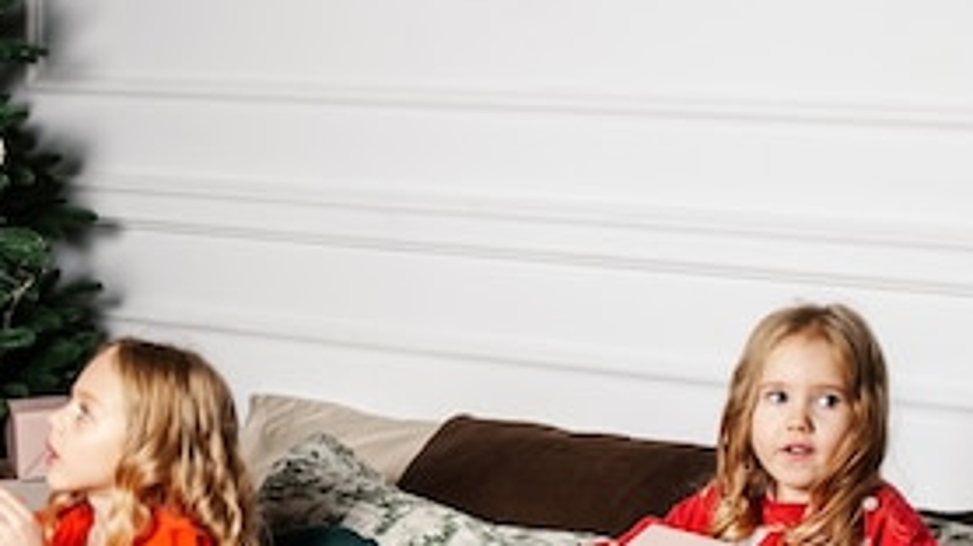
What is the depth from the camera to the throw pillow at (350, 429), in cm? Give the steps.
Edge pixels: (242, 422), (438, 429)
True span across the line of sight ≈ 31.8 cm
Span in the image = sqrt((438 - 242)^2 + (429 - 422)^2) = 196 px
Focal length ≈ 2540 px
Distance = focal length * true span / span in the image = 2540 * 31.8 / 196 = 412.1 cm
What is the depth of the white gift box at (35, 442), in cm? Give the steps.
Edge pixels: (44, 396), (18, 480)
True span across the line of sight ≈ 14.6 cm
Span in the image = sqrt((44 - 18)^2 + (480 - 396)^2) = 88 px
Distance = focal length * true span / span in the image = 2540 * 14.6 / 88 = 421.4 cm
